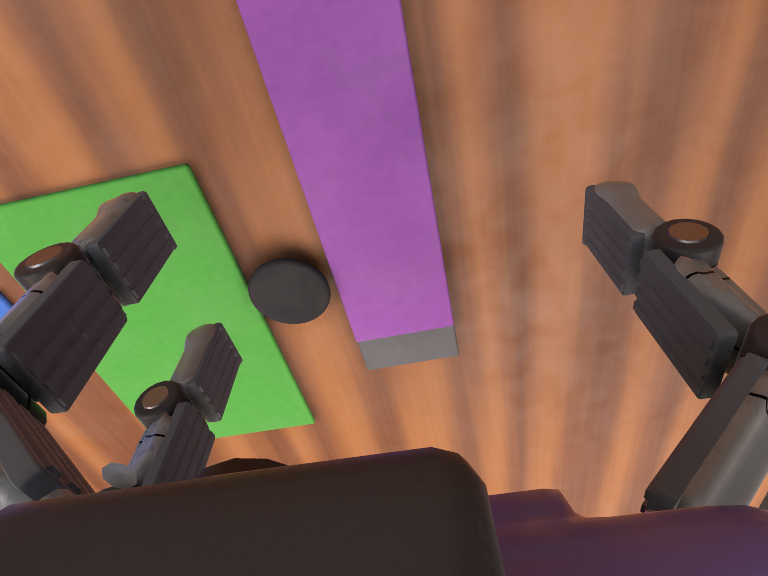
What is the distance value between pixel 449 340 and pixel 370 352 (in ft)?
0.163

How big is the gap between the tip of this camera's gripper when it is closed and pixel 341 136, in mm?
76

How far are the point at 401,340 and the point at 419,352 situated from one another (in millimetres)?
16

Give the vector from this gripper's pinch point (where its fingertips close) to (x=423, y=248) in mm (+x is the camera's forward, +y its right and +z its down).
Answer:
(86, 21, -8)

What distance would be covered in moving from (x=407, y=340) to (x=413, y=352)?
1.1 centimetres

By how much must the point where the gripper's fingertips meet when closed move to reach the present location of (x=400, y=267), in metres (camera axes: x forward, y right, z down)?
(0.093, 0.009, 0.001)

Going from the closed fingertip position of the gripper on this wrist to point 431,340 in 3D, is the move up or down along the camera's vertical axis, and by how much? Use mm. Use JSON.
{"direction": "down", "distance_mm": 44}

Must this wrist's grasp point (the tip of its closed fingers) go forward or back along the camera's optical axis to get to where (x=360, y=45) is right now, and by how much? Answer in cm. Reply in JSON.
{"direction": "forward", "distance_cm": 2.8}

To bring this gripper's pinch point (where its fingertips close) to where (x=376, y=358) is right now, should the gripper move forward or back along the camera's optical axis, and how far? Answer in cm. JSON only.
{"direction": "forward", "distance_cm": 14.0}

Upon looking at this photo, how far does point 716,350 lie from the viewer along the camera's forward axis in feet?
0.297

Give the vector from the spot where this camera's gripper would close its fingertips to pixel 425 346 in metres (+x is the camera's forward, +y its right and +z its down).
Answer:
(0.134, 0.026, 0.049)

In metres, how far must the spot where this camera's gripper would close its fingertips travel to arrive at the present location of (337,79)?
0.083

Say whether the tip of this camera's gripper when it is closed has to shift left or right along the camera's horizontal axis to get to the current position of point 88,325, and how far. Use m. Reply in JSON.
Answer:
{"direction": "left", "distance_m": 0.068}

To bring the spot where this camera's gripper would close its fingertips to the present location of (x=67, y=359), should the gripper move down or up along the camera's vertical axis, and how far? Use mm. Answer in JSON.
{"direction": "down", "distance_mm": 28}

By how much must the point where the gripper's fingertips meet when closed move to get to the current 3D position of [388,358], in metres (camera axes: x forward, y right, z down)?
(0.140, 0.003, 0.057)

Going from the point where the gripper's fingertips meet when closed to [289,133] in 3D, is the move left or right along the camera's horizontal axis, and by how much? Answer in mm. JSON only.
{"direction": "left", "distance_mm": 41}

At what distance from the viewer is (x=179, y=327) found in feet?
0.894

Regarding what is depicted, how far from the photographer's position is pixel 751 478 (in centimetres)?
7.2

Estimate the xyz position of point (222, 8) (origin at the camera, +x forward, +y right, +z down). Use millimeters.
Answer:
(178, -62, -107)

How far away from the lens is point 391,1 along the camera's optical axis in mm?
173
